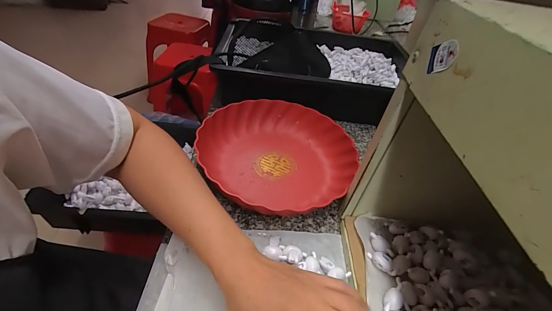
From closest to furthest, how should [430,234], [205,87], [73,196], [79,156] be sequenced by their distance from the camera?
[79,156], [430,234], [73,196], [205,87]

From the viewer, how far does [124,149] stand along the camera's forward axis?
0.918 ft

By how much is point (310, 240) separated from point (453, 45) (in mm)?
260

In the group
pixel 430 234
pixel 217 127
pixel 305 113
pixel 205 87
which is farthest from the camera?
pixel 205 87

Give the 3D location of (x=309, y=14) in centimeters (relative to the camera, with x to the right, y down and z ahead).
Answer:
(10.8, -45.3, 87.2)

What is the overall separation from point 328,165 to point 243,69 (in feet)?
0.746

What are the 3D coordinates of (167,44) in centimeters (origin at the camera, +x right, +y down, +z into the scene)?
(-65.0, -66.3, 162.6)

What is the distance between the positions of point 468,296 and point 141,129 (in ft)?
1.280

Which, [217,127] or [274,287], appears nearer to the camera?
[274,287]

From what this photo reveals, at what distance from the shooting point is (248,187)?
0.406 meters

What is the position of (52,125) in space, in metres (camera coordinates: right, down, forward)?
(-0.176, -0.023, 0.214)

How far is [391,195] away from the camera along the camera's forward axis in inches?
12.63

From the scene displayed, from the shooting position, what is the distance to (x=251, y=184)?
16.11 inches

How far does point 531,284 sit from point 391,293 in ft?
0.571

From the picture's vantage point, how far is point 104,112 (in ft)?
0.857

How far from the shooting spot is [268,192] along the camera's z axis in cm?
40.8

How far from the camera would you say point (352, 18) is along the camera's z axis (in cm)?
100.3

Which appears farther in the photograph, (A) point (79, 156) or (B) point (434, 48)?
(A) point (79, 156)

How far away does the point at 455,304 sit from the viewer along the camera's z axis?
29.2 centimetres

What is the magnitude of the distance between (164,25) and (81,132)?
1567mm

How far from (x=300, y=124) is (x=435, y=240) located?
0.283 meters

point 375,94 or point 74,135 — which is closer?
point 74,135

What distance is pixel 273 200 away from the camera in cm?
40.1
